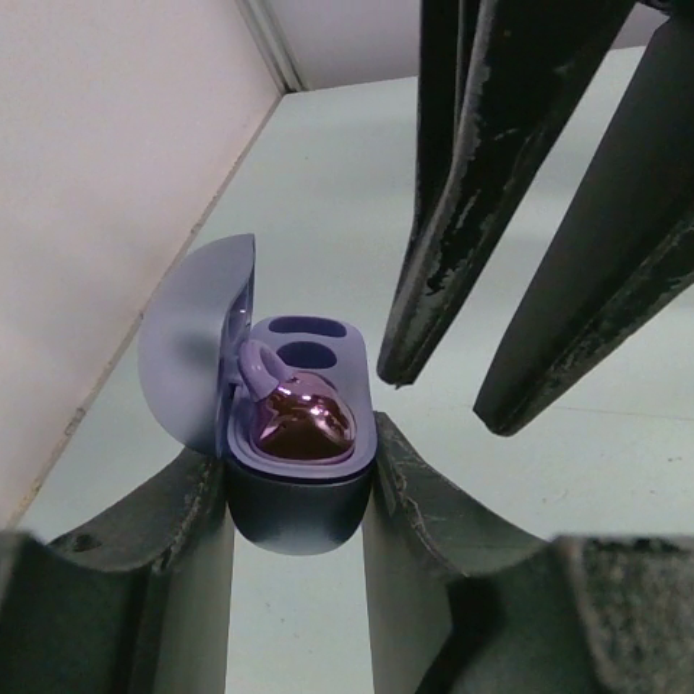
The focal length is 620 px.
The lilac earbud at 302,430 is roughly 2.2 centimeters across.
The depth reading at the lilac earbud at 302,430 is 11.1 centimeters.
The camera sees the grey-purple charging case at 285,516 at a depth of 8.5 centimeters.
